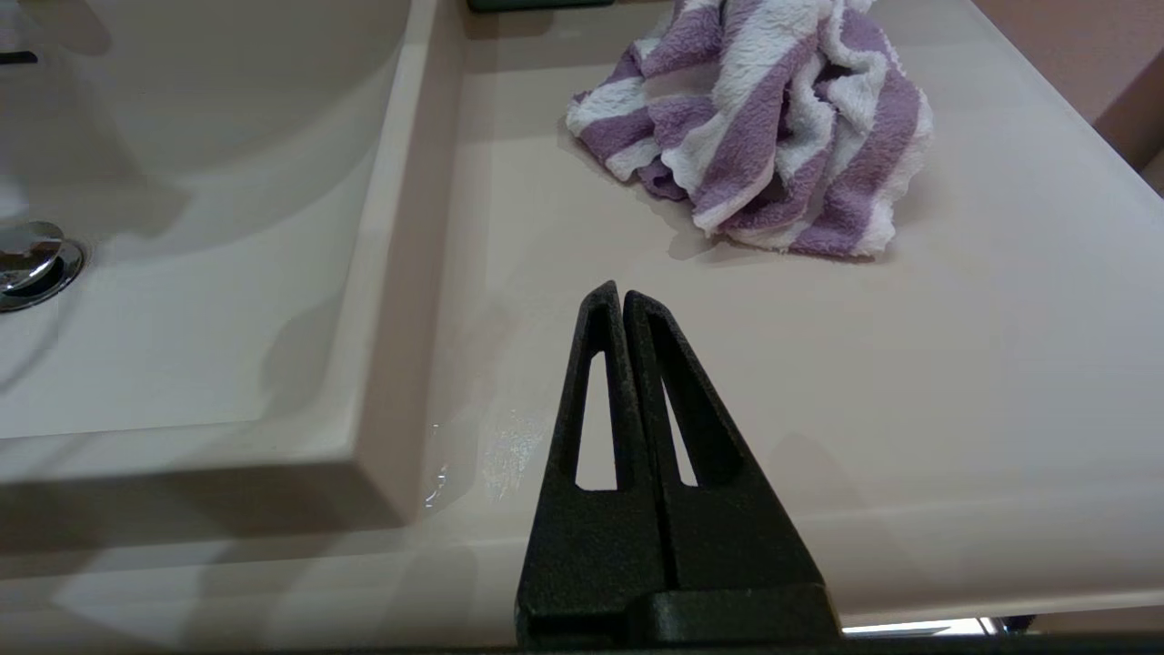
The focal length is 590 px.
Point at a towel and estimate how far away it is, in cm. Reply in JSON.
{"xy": [761, 115], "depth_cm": 23.7}
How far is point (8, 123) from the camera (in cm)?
39.4
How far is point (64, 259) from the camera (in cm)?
37.9
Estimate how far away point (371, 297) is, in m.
0.223
